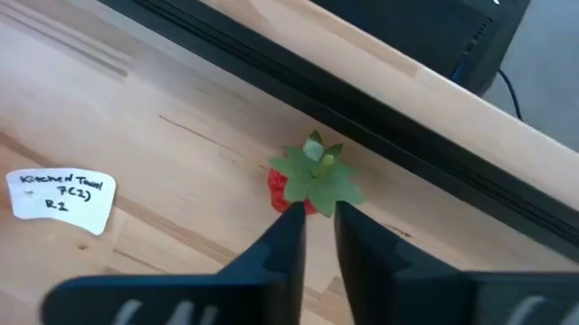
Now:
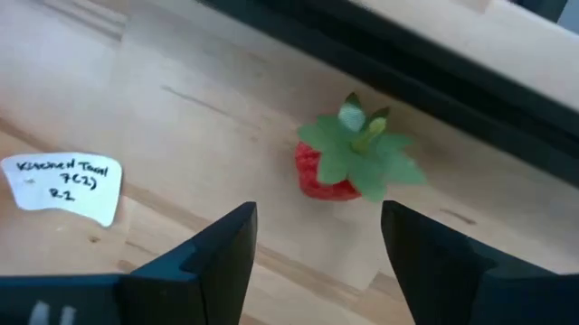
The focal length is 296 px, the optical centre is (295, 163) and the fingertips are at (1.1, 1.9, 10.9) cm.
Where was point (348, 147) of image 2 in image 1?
[309, 173]
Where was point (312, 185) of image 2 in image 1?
[280, 202]
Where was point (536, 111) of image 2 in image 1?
[448, 152]
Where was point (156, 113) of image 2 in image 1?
[151, 137]
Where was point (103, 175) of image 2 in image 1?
[98, 189]
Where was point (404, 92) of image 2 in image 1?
[353, 132]
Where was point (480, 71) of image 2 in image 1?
[408, 121]
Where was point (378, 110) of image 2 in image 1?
[334, 145]
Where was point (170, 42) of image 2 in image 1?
[167, 80]
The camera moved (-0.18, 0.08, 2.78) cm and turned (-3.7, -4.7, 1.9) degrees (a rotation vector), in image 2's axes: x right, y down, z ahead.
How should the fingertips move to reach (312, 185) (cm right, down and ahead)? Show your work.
Match in image 1: (280, 202)
Lens distortion: small
Corrected for the turn = (280, 202) rotated by (3.7, 4.7, -1.9) degrees = (305, 183)
Shift in x = 305 - 312 = -7 px, too small to triangulate
Depth by eye ≈ 11.4 cm
Right of the camera = (x - centre x) × depth / focal length = (312 - 295) × 11.4 / 296 = 0.7 cm
Down from the camera = (y - centre y) × depth / focal length = (185 - 163) × 11.4 / 296 = 0.8 cm
From the fingertips = (right, down, depth) - fingertips = (0.7, 0.8, 11.4) - (1.1, 1.9, 10.9) = (-0.4, -1.1, 0.5) cm
Between the fingers? maybe
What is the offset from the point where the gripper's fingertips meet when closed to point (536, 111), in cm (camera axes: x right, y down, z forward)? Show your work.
Match in image 1: (448, 152)
Lens distortion: small
Corrected for the turn = (448, 152) rotated by (3.7, 4.7, -1.9) degrees = (480, 126)
Shift in x = 480 - 536 = -56 px
Pixels from centre = 480 - 295 = 185 px
Depth = (focal length × move right - pixels from centre × move ahead) / shift = (296 × (-0.18) - 185 × 2.78) / (-56) = (-53.28 - 514.3) / (-56) = -567.58 / (-56) = 10.1 cm
Right of the camera ≈ 8.4 cm
Down from the camera ≈ -1.8 cm
From the fingertips = (right, down, depth) - fingertips = (8.4, -1.8, 10.1) - (1.1, 1.9, 10.9) = (7.3, -3.7, -0.8) cm
Between the fingers? no
